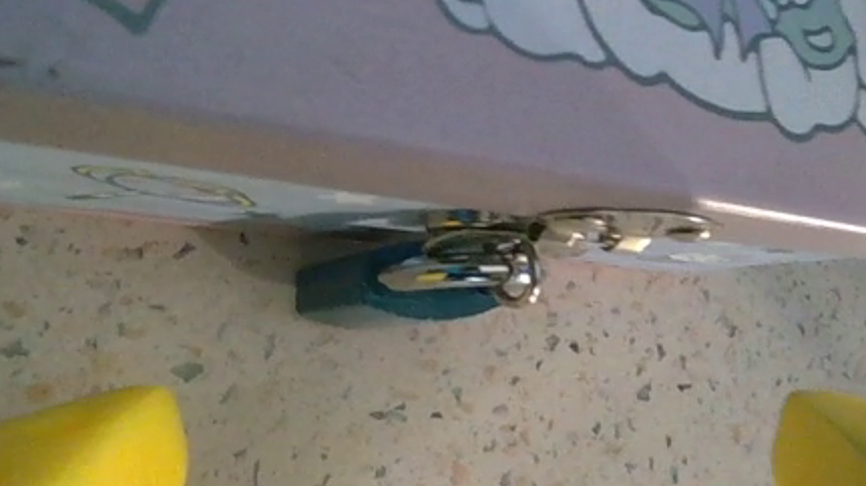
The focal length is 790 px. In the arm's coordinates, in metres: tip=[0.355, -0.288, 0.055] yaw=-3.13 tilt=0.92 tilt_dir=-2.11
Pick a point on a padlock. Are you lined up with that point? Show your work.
Padlock: at (396, 282)
Spot straight below the gripper: (332, 412)
Error right in the image ≈ -0.006 m (measured in the arm's xy plane; from this camera angle, the point appears right of the landing spot)
Error up in the image ≈ 0.018 m
Image right, in the arm's axes = (cos(yaw), sin(yaw)) = (cos(-3.13), sin(-3.13)) = (-1.000, -0.012)
Image up, in the arm's axes = (-sin(yaw), cos(yaw)) = (0.012, -1.000)
Move = error right × image right + error up × image up = -0.006 × (-1.000, -0.012) + 0.018 × (0.012, -1.000) = (0.006, -0.018) m
New position = tip + move = (0.355, -0.288) + (0.006, -0.018) = (0.361, -0.306) m
Distance to move = √(0.006² + (-0.018)²) = 0.019 m
Lined up (within 0.02 m)? 0.019 < 0.02, so yes
